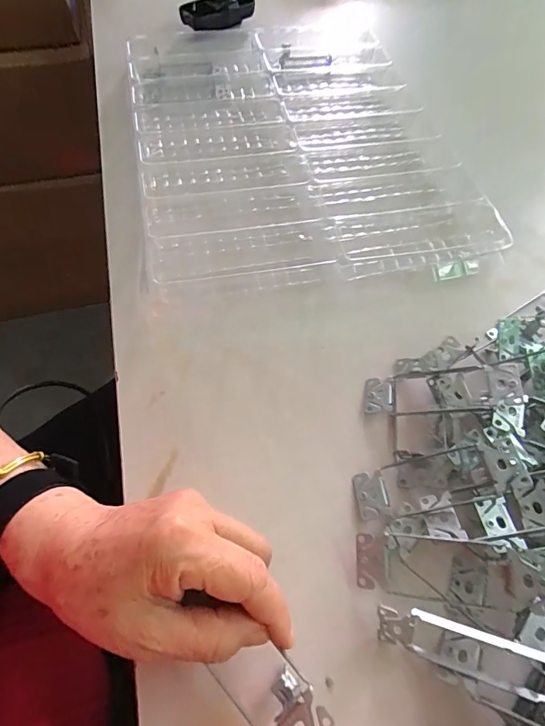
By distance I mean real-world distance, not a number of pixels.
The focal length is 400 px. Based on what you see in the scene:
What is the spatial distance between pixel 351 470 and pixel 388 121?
43.0 centimetres

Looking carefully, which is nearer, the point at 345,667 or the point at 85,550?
the point at 85,550

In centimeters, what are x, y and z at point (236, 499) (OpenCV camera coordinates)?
(-2.5, 9.6, 28.1)

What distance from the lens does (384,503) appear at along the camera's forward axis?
0.896ft

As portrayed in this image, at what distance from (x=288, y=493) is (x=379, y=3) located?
83.7cm

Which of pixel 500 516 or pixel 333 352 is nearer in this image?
pixel 500 516

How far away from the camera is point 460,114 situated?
36.99 inches

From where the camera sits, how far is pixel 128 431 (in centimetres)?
29.8

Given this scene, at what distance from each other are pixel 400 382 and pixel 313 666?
0.20 meters

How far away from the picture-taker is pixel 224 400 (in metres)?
0.32

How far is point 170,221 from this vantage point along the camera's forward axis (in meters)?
0.40

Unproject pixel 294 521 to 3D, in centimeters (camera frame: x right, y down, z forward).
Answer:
(1.5, 11.0, 27.7)

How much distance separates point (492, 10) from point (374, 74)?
0.42 m

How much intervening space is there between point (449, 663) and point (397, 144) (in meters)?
0.50

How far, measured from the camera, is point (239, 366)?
0.33 meters

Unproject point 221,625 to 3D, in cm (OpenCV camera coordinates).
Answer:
(-2.6, 13.4, 20.3)

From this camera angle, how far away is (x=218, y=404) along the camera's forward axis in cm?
31.9

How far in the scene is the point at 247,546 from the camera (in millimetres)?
221

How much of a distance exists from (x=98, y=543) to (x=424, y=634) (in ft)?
0.66

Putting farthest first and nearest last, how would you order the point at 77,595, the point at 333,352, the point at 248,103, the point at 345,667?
the point at 248,103 > the point at 333,352 > the point at 345,667 > the point at 77,595

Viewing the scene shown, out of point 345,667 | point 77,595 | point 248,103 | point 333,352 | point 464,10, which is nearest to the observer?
point 77,595

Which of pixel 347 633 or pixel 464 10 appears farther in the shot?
pixel 464 10

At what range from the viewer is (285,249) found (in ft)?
1.31
